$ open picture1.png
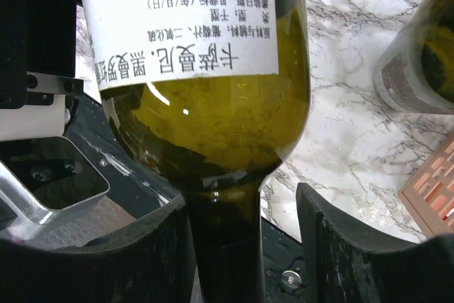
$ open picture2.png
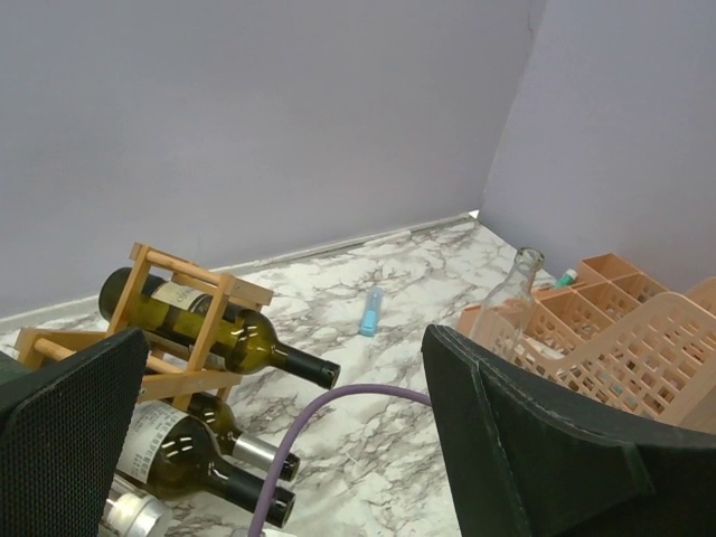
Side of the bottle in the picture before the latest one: right.
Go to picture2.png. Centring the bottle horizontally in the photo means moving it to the right.
